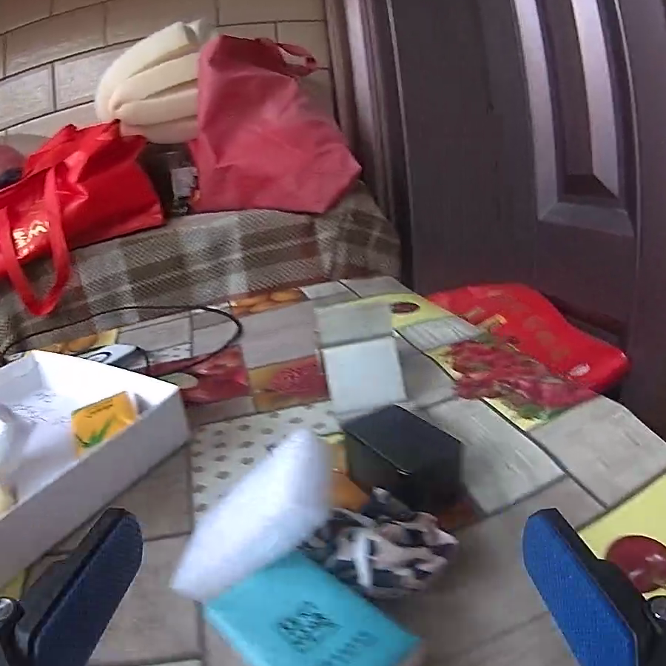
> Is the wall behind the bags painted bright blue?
No, the wall has a pale brick or tile pattern.
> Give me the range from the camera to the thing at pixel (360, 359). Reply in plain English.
Estimated at 0.337 m.
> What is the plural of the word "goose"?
Geese.
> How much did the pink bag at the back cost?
Can't tell from the photo.
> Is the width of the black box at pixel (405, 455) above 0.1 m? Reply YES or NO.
NO
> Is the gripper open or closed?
Open.
